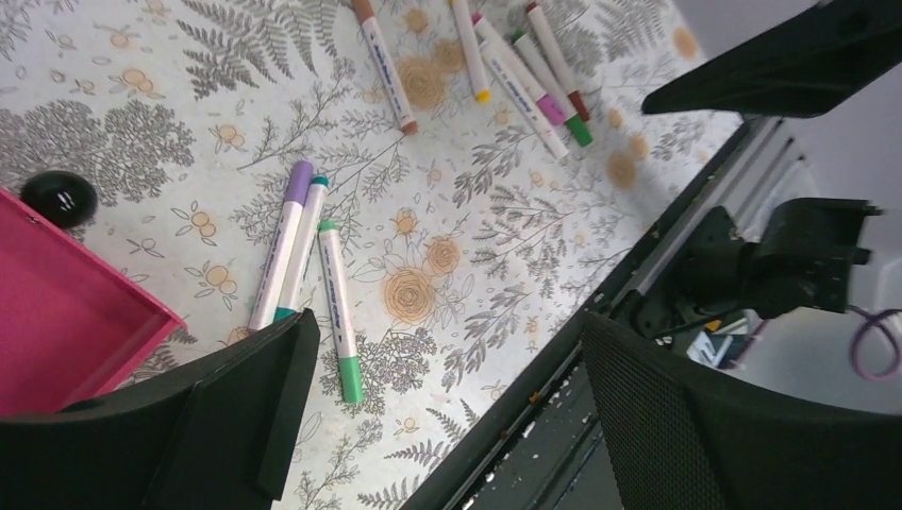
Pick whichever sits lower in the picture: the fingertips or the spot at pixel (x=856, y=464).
The spot at pixel (x=856, y=464).
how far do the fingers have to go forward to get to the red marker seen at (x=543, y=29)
36.0 centimeters.
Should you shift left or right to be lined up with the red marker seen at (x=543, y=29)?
Right.
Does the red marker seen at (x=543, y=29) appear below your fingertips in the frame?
No.
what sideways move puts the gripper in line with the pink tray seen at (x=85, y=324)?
Left: 19.8 centimeters.
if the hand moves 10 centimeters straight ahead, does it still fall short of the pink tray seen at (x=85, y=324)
No.
